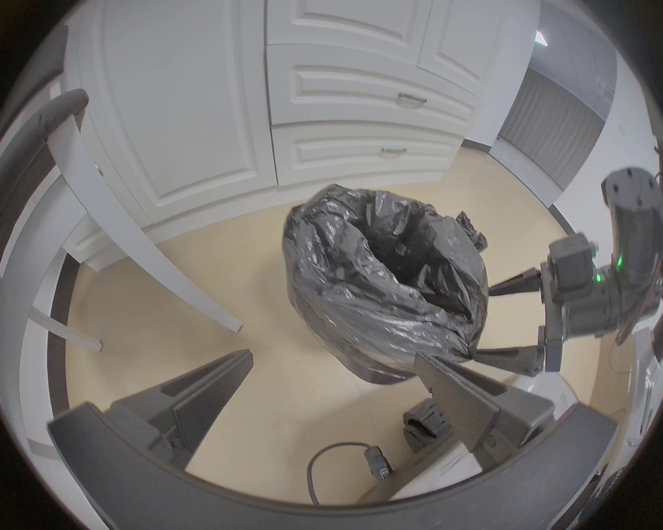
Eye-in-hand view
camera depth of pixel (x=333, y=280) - 15 cm
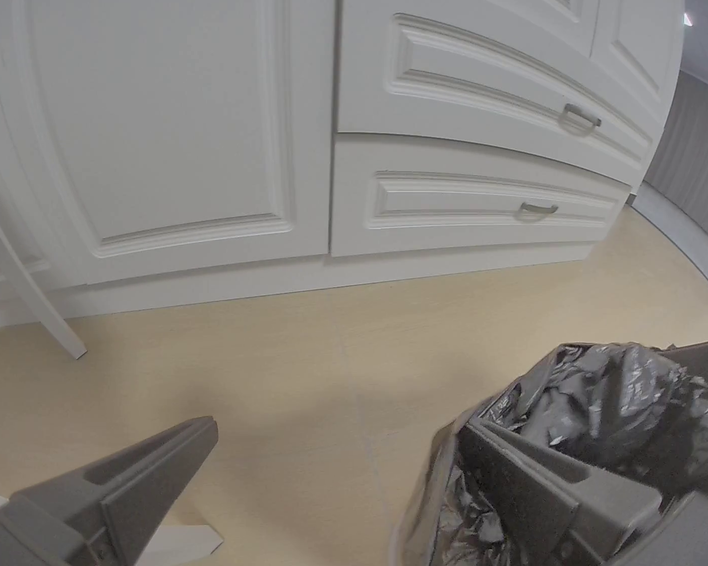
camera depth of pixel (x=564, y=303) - 50 cm
